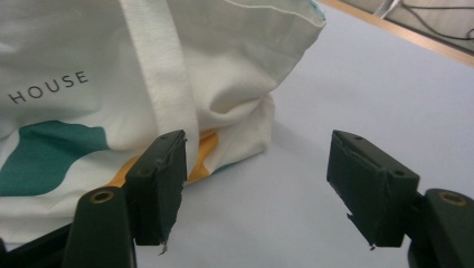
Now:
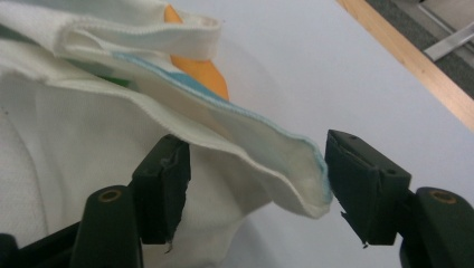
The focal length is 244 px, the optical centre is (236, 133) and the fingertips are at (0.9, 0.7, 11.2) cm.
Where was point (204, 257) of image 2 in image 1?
[257, 140]
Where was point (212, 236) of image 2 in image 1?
[258, 126]
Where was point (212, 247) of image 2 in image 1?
[261, 133]
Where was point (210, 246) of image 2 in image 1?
[259, 132]
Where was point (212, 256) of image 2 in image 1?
[263, 138]
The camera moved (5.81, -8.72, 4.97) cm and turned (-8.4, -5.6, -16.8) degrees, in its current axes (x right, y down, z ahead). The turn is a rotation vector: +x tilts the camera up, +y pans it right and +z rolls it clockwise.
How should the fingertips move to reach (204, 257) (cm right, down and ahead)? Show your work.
Match in image 1: (257, 140)
Lens distortion: small
Without the rotation = (257, 140) rotated by (8.4, 5.6, 16.8) degrees = (283, 114)
Shift in y = 114 - 257 = -143 px
Pixels from centre = 114 - 133 = -19 px
Depth = (focal length * move down - pixels from centre * move ahead) / shift = (244 * (-8.72) - (-19) * 4.97) / (-143) = (-2127.68 - (-94.43)) / (-143) = -2033.25 / (-143) = 14.2 cm
Right of the camera = (x - centre x) * depth / focal length = (204 - 236) * 14.2 / 244 = -1.9 cm
Down from the camera = (y - centre y) * depth / focal length = (257 - 133) * 14.2 / 244 = 7.2 cm
Offset = (right, down, depth) - fingertips = (-1.9, 7.2, 14.2) - (0.9, 0.7, 11.2) = (-2.8, 6.5, 3.0) cm
Between the fingers? no
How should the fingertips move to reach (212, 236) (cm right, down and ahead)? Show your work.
Match in image 1: (258, 126)
Lens distortion: small
Without the rotation = (258, 126) rotated by (8.4, 5.6, 16.8) degrees = (289, 100)
Shift in y = 100 - 236 = -136 px
Pixels from centre = 100 - 133 = -33 px
Depth = (focal length * move down - pixels from centre * move ahead) / shift = (244 * (-8.72) - (-33) * 4.97) / (-136) = (-2127.68 - (-164.01)) / (-136) = -1963.67 / (-136) = 14.4 cm
Right of the camera = (x - centre x) * depth / focal length = (212 - 236) * 14.4 / 244 = -1.4 cm
Down from the camera = (y - centre y) * depth / focal length = (236 - 133) * 14.4 / 244 = 6.1 cm
Offset = (right, down, depth) - fingertips = (-1.4, 6.1, 14.4) - (0.9, 0.7, 11.2) = (-2.3, 5.4, 3.2) cm
Between the fingers? no
